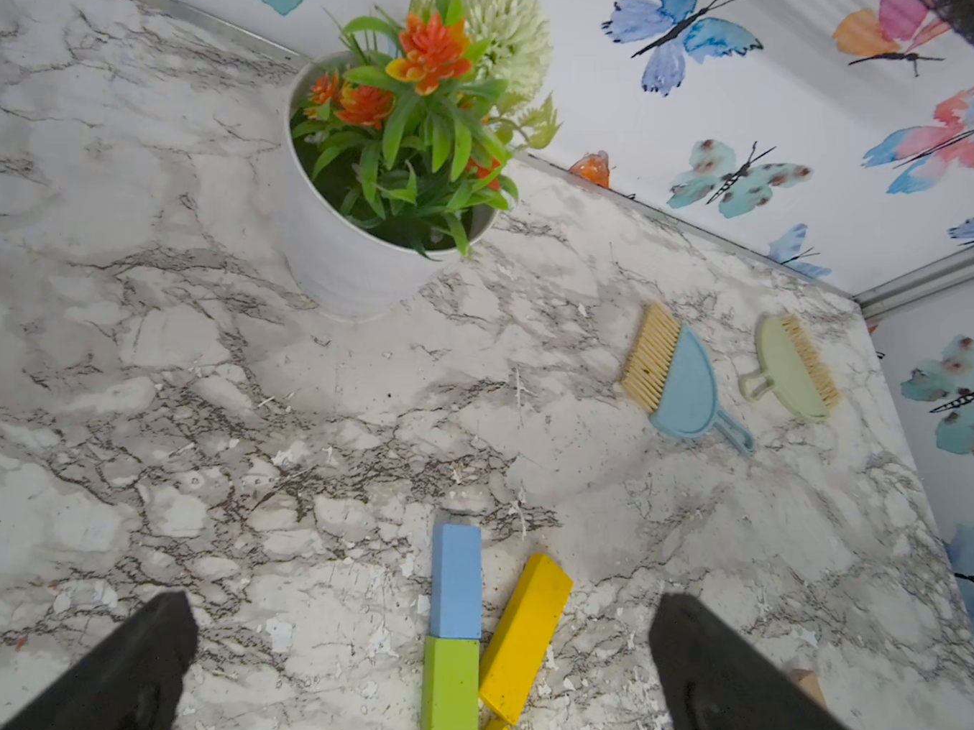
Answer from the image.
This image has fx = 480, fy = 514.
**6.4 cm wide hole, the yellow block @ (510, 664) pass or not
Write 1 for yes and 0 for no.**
1

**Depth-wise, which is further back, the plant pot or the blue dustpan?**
The blue dustpan.

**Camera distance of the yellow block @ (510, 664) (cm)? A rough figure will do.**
29 cm.

